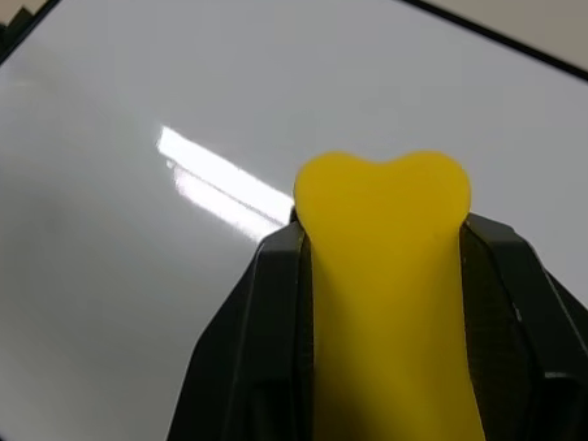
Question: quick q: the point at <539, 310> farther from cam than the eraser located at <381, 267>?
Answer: no

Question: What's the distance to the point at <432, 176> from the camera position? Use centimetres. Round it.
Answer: From the lens, the point at <432, 176> is about 10 cm away.

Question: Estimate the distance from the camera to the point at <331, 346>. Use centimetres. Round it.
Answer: The estimated depth of the point at <331, 346> from the camera is 9 cm.

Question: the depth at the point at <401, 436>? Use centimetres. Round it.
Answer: The point at <401, 436> is at a depth of 8 cm.

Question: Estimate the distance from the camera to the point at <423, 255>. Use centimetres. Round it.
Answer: From the viewpoint of this photo, the point at <423, 255> is 9 cm away.

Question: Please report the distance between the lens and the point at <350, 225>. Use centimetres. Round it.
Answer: The depth of the point at <350, 225> is 10 cm.

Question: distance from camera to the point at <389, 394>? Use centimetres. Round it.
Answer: From where the picture was taken, the point at <389, 394> is about 9 cm away.

